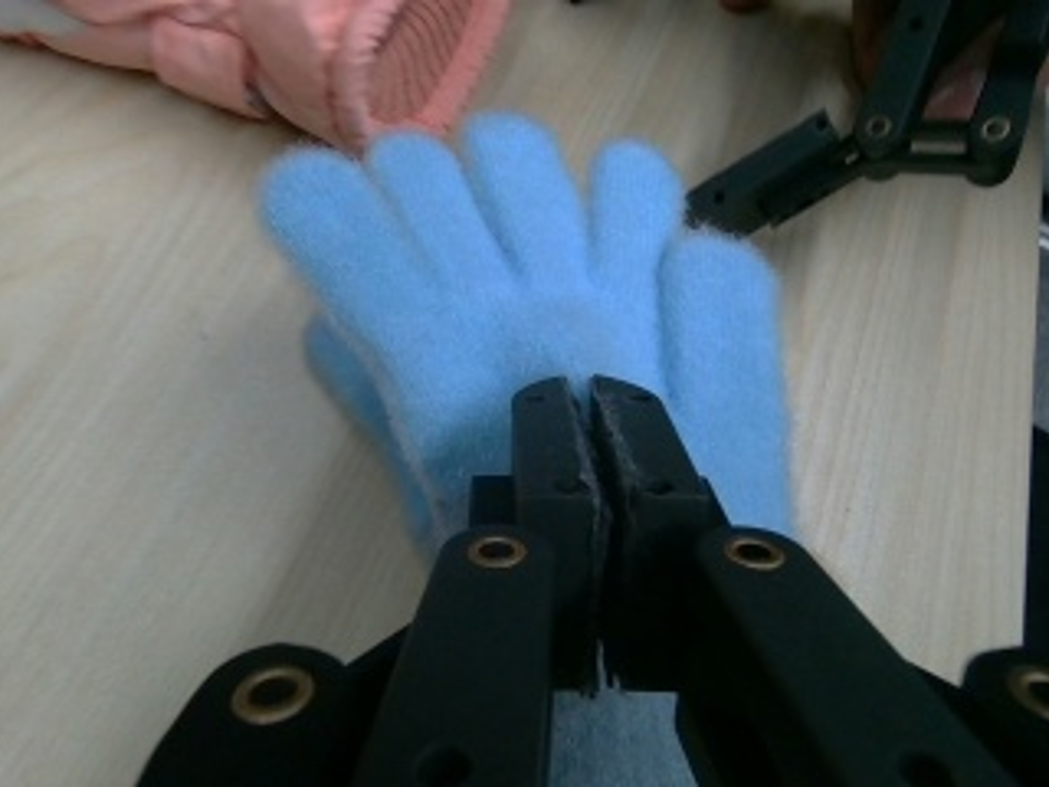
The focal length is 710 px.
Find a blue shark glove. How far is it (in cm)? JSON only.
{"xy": [496, 283], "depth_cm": 14.2}
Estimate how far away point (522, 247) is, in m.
0.149
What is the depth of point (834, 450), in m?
0.176
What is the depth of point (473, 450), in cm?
12.0
